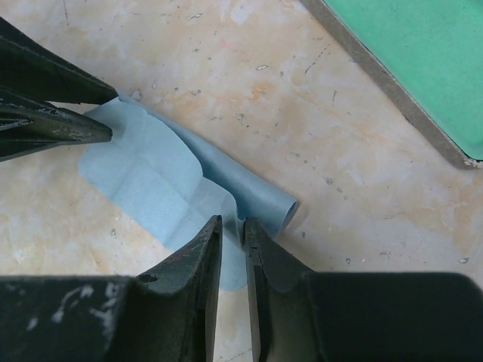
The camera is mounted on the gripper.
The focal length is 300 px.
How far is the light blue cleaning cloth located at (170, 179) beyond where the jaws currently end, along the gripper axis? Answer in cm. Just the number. 3.3
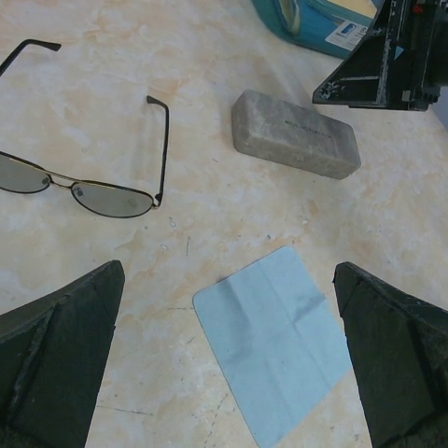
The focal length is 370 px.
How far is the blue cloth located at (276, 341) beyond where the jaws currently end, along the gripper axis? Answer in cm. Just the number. 4.9
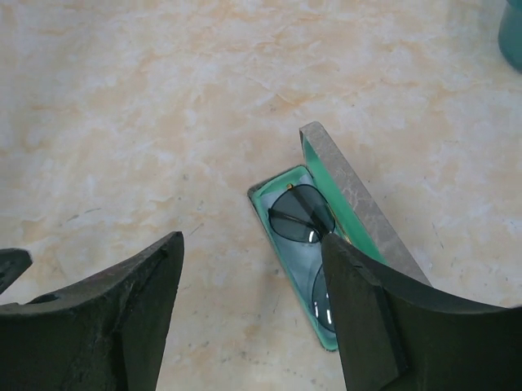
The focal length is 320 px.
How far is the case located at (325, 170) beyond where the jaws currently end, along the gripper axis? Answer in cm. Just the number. 9.3
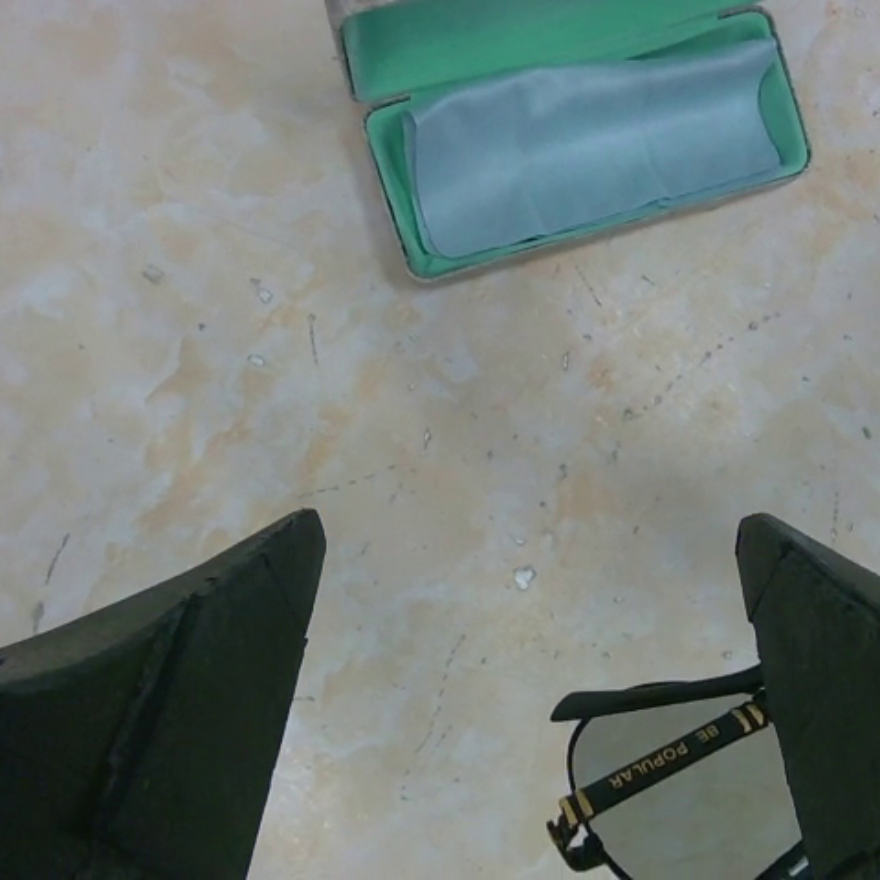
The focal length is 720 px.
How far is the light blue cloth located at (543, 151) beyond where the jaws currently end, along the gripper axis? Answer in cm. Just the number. 17.2
